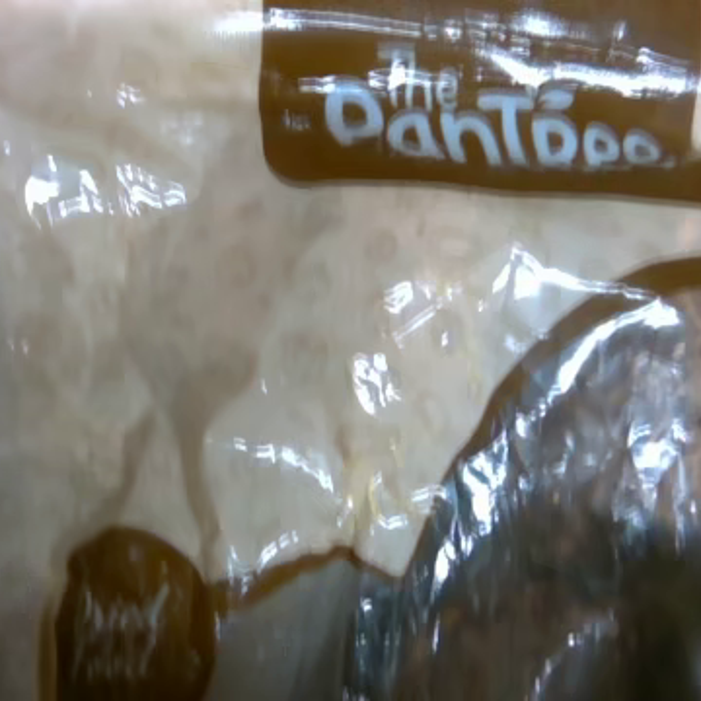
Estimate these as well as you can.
How much space is there between your fingertips and the package at pixel <370, 254>? A rough figure will do. Use a full sentence.
Measured at the fingertips, my distance to the package at pixel <370, 254> is 5 cm.

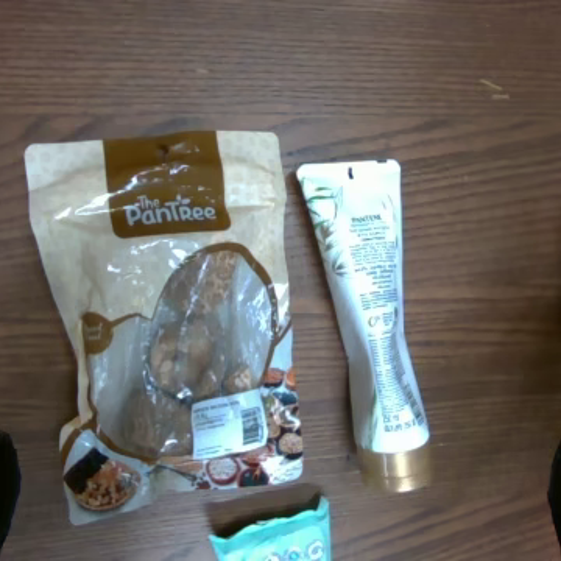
How much space is there between your fingertips and the package at pixel <158, 209>? A rough figure will do. Use a full sentence.
Measured at the fingertips, my distance to the package at pixel <158, 209> is 23 cm.

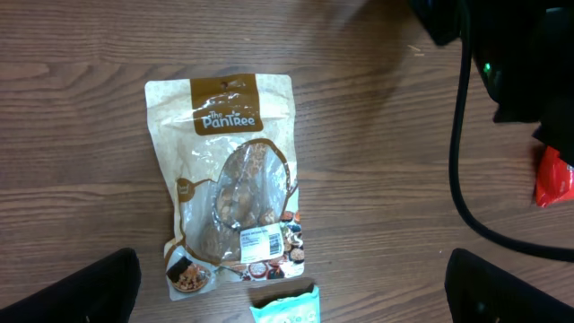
How much space is there between your fingertips and the package at pixel <221, 117>? A rough figure will do. Use a full sentence.
Measured at the fingertips, my distance to the package at pixel <221, 117> is 23 cm.

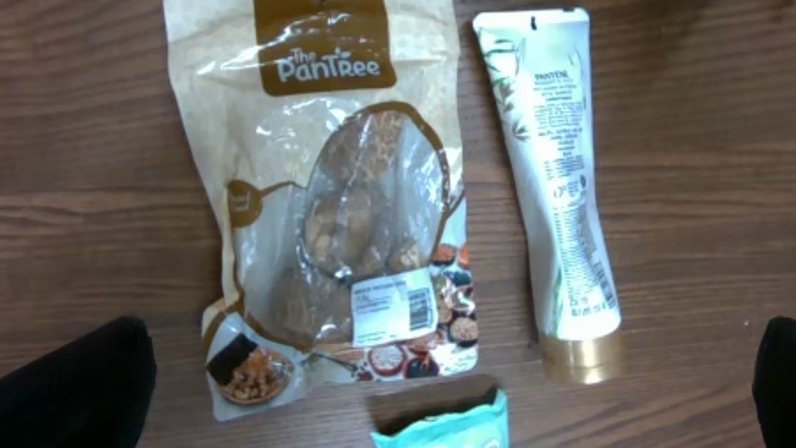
How much space is there between your fingertips and the printed barcode at pixel <420, 321>? A rough figure will do. Use a full sentence.
Measured at the fingertips, my distance to the printed barcode at pixel <420, 321> is 23 cm.

